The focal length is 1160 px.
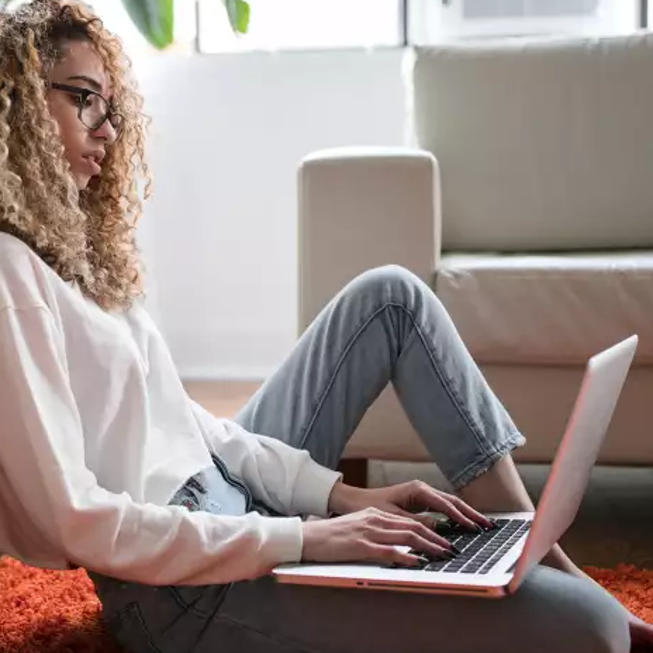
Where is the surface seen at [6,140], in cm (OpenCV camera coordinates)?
(-33, -19, 118)

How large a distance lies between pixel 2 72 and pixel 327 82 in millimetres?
2416

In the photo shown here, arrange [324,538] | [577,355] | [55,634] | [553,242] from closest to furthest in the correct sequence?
[324,538] < [55,634] < [577,355] < [553,242]

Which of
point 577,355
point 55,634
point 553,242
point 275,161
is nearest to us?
point 55,634

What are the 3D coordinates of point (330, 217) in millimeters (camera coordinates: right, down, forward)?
(6, -192, 2032)

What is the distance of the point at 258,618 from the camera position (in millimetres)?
1196

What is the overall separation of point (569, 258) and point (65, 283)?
1.16 m

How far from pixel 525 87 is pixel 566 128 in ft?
0.42

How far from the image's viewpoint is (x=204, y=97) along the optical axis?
3.54m

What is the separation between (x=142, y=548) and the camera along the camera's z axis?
1106mm

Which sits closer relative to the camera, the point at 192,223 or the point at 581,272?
the point at 581,272

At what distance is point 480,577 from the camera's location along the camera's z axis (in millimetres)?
1090

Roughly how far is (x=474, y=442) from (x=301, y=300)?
29.2 inches

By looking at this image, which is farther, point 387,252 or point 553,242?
point 553,242

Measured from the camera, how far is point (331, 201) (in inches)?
80.0

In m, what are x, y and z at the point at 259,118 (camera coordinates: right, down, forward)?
(-0.21, -0.64, 3.54)

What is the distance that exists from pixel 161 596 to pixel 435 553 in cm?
29

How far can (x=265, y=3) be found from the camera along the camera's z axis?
142 inches

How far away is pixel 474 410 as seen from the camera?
1.39 meters

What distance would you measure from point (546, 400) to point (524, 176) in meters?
0.67

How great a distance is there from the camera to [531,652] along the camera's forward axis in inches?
45.9

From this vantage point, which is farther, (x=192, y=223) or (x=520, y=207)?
(x=192, y=223)

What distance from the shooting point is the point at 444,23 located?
3531 millimetres
